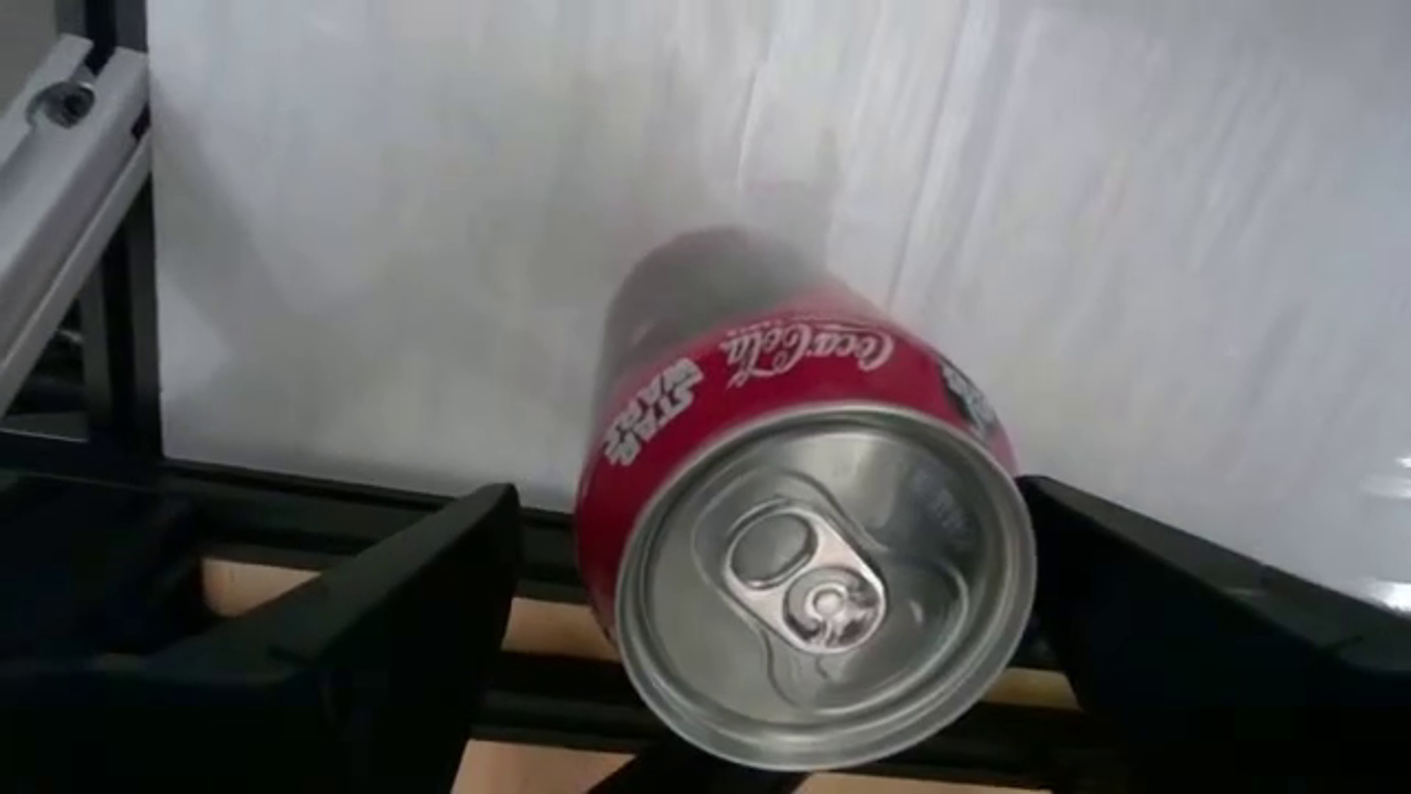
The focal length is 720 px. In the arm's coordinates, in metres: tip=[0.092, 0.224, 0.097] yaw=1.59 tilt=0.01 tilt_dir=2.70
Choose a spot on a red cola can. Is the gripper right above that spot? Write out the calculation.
Red cola can: at (816, 552)
Where the gripper would land: (773, 513)
Offset right in the image: about 0.004 m
Offset up in the image: about 0.005 m (measured in the arm's xy plane; from this camera angle, the point appears below the landing spot)
Image right, in the arm's axes = (cos(yaw), sin(yaw)) = (cos(1.59), sin(1.59)) = (-0.019, 1.000)
Image up, in the arm's axes = (-sin(yaw), cos(yaw)) = (-1.000, -0.019)
Move = offset right * image right + offset up * image up = 0.004 * (-0.019, 1.000) + 0.005 * (-1.000, -0.019) = (-0.005, 0.004) m
Goal = tip + move = (0.092, 0.224) + (-0.005, 0.004) = (0.087, 0.228) m
Length of the move = sqrt((-0.005)^2 + 0.004^2) = 0.006 m
Lined up (within 0.02 m)? 0.006 < 0.02, so yes
